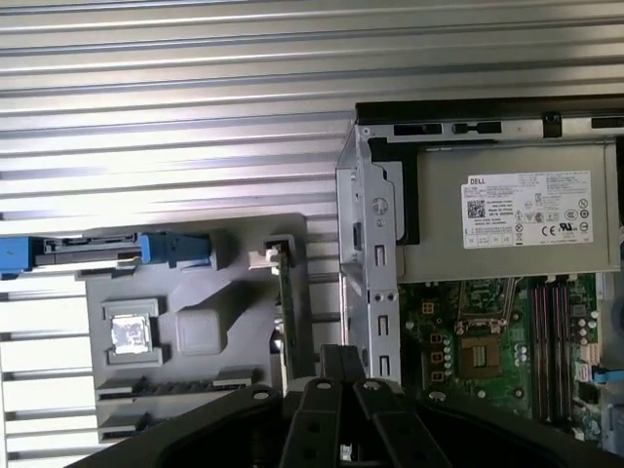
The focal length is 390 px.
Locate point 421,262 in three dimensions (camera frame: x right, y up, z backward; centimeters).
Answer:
(6.3, -1.4, -22.4)

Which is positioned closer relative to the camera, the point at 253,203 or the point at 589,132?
the point at 589,132

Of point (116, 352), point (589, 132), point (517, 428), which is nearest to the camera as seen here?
point (517, 428)

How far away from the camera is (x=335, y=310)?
0.382 meters

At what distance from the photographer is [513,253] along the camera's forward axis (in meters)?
0.225

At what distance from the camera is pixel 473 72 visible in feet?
1.245

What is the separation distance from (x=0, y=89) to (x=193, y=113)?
0.632 feet

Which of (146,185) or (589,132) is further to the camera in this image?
(146,185)

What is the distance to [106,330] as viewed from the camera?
14.52 inches

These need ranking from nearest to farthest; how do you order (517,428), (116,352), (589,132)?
(517,428)
(589,132)
(116,352)

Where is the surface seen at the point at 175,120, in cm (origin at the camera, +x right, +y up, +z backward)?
(-13.6, 11.7, -37.9)

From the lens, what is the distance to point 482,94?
380mm

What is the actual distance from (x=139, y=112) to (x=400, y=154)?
0.940 feet

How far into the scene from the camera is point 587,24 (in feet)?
1.246

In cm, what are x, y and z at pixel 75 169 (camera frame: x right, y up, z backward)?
(-23.5, 6.9, -37.9)

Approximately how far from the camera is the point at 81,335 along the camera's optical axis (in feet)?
1.247

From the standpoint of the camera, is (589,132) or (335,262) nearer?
(589,132)

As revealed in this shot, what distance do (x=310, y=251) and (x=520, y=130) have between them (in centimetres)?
21.7

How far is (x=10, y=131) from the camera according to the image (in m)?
0.378

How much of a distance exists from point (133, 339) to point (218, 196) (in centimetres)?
15.8

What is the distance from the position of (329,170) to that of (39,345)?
33.7 centimetres

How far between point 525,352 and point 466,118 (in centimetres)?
26.4

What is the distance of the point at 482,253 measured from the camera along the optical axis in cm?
22.5
